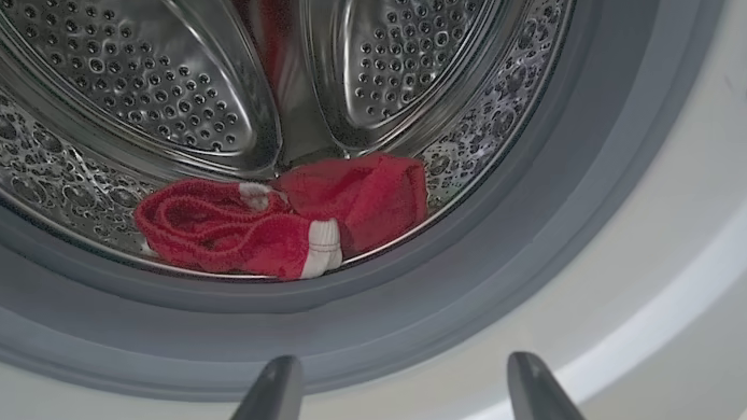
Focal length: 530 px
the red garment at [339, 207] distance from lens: 11 inches.
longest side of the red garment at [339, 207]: 6 inches.
